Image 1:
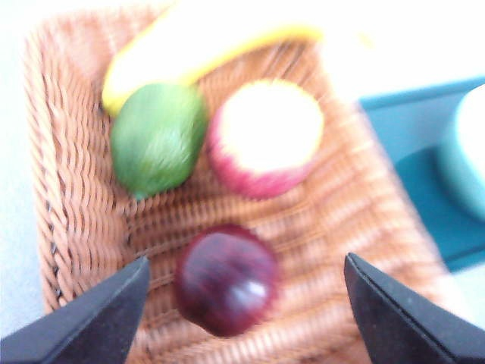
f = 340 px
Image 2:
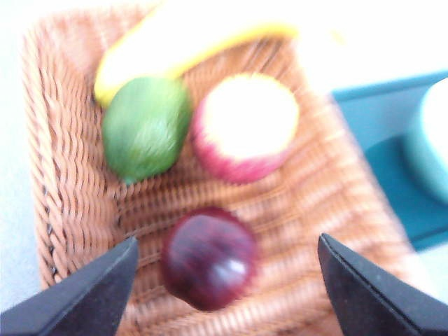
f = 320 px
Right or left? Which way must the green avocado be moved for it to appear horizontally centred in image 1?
right
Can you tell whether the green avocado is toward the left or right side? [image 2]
left
